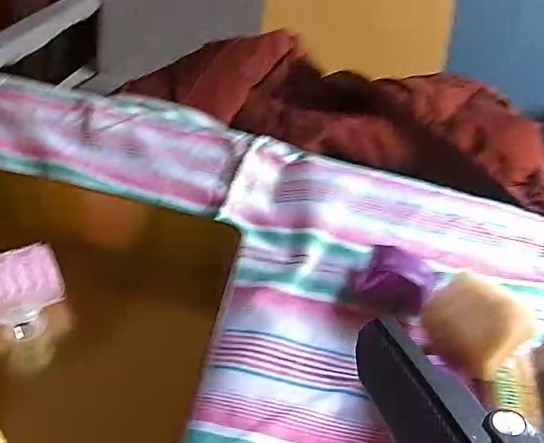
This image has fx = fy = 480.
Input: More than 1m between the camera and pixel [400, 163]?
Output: No.
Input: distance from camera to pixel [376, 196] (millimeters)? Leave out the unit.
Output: 460
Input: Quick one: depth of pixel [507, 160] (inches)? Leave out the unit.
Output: 22.4
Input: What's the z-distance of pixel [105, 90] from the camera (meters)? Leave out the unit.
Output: 0.997
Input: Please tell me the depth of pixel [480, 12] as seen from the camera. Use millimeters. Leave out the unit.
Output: 850
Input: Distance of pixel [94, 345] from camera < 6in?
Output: No.
